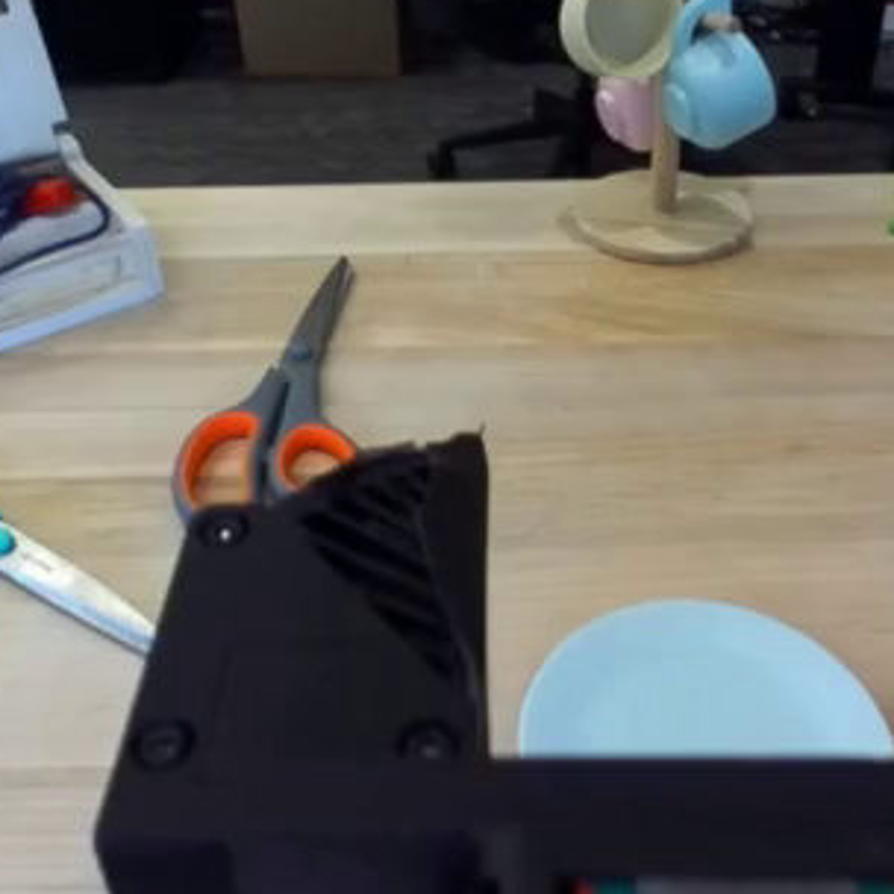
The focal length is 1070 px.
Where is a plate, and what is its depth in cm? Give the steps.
Position in the image: (683, 677)
Endpoints: (537, 677), (857, 680)
Size in the image = sqrt((857 - 537)^2 + (680 - 677)^2) = 320 px
True size: about 10.4 cm
Depth = focal length * true size / size in the image = 1070 * 10.4 / 320 = 34.8 cm
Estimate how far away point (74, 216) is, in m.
0.537
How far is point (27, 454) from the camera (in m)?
0.459
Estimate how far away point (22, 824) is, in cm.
32.1
